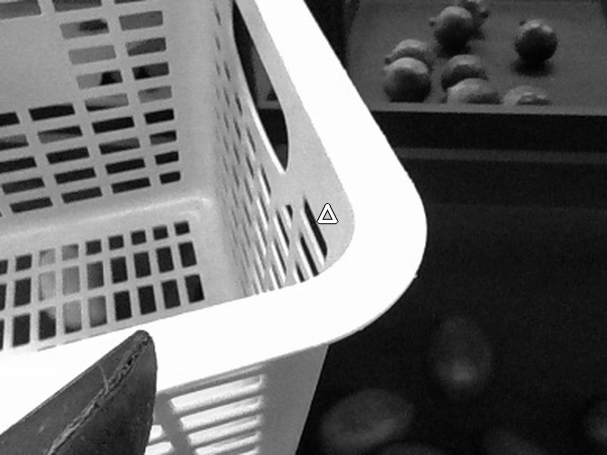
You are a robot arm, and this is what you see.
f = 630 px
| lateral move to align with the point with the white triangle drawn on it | Left by 1.8 cm |
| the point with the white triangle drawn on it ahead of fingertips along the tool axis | 8.2 cm |
